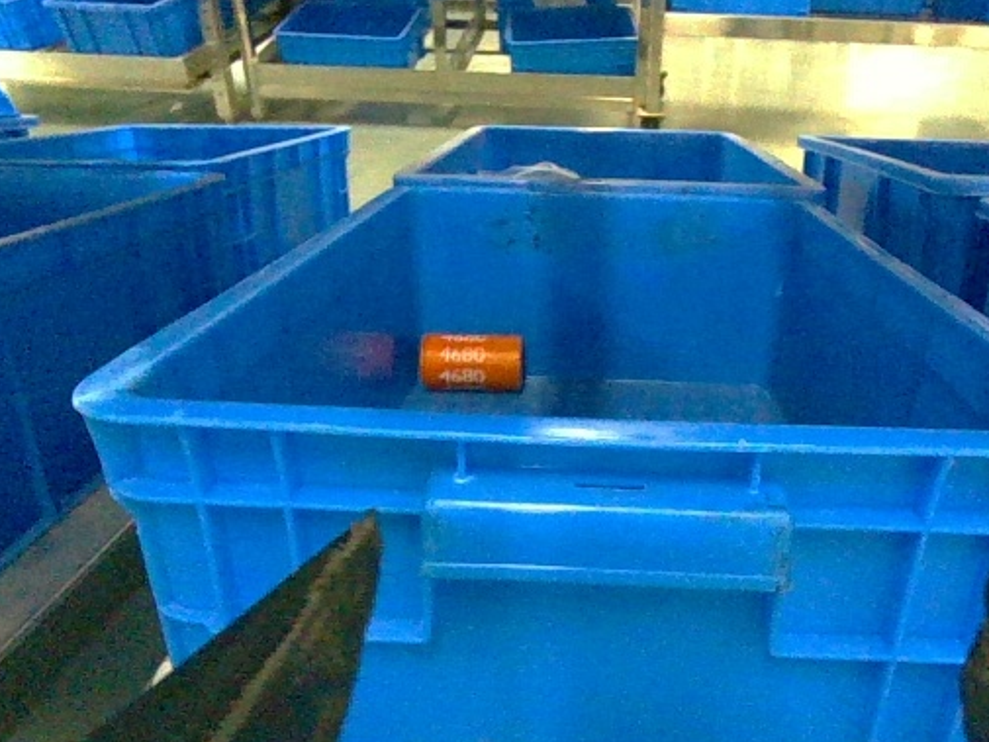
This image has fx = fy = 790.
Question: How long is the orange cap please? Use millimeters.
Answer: Estimated 80 mm.

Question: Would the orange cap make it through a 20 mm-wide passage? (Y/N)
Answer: N

